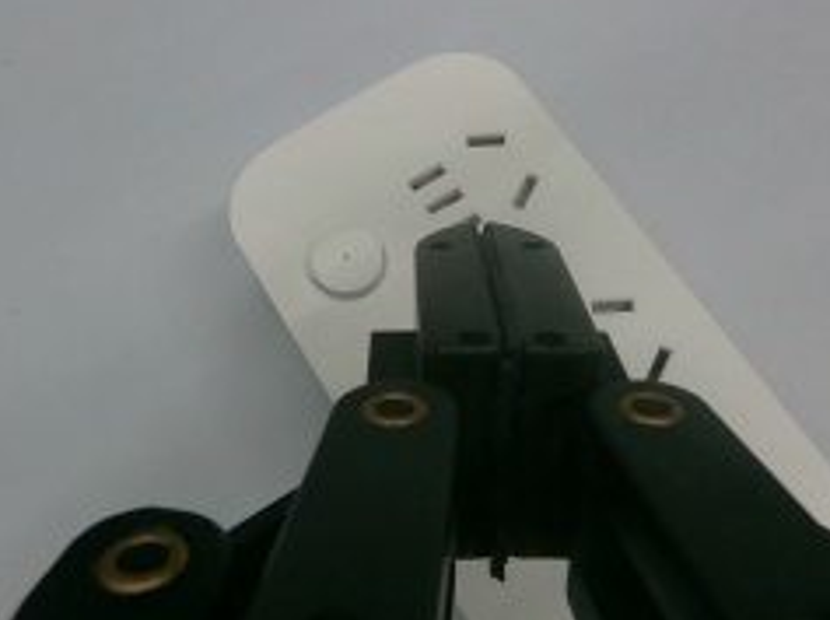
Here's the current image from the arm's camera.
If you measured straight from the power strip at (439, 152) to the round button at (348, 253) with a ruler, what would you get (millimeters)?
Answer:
28 millimeters
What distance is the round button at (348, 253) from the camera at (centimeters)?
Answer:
14.5 centimeters
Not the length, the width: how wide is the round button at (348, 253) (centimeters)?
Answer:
1.4 centimeters
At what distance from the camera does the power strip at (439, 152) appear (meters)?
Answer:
0.153 meters
